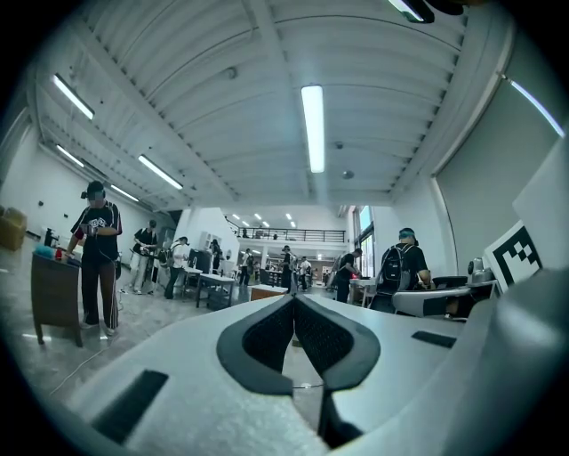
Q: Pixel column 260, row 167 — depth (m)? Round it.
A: 2.3 meters.
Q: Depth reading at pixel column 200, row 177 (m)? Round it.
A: 2.7 meters.
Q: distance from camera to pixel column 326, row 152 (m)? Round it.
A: 1.9 meters.
